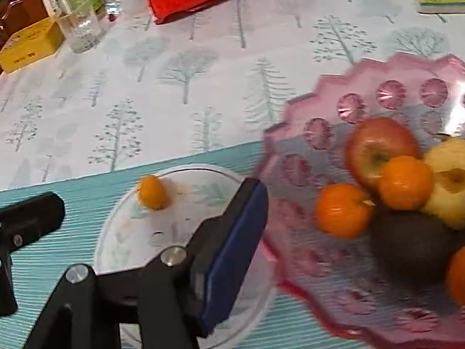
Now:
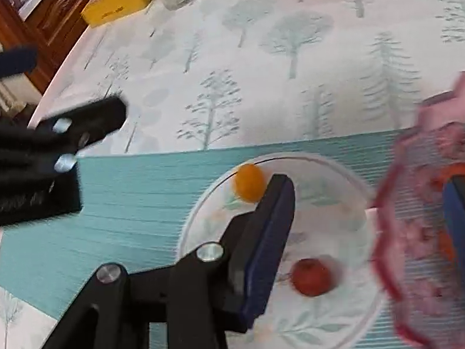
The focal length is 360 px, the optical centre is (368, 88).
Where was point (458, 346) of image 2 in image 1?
[341, 300]
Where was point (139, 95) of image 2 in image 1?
[52, 130]
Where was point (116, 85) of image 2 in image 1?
[31, 124]
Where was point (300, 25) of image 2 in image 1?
[191, 58]
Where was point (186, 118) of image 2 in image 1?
[95, 145]
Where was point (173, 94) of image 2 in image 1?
[83, 127]
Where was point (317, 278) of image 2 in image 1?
hidden
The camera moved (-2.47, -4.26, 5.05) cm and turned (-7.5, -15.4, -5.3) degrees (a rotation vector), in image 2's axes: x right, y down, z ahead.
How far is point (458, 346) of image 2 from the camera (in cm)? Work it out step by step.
Same point in image 1: (341, 300)
Lens distortion: too large to triangulate
Depth by eye ≈ 16.7 cm
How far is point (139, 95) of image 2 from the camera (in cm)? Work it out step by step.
Same point in image 1: (52, 130)
Lens distortion: too large to triangulate
Depth by eye ≈ 44.0 cm
